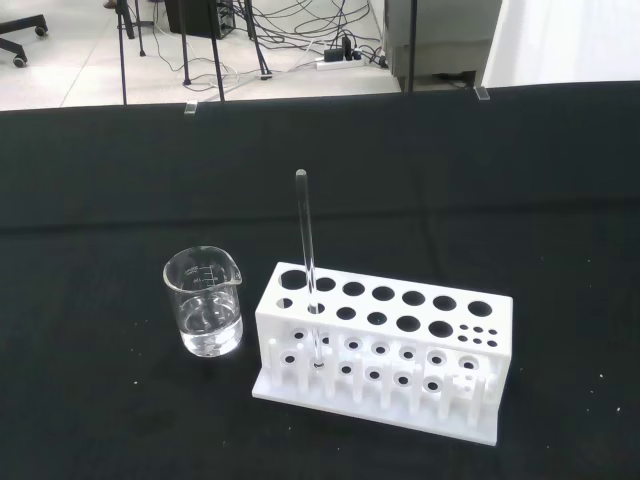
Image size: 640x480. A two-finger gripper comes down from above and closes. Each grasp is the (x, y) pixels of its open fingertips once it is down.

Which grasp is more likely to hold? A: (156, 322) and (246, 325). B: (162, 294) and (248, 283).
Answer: B

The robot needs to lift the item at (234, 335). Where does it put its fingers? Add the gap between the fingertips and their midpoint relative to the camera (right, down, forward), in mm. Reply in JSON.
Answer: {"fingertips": [[158, 299], [249, 279]], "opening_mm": 90, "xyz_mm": [-118, 49, 609]}

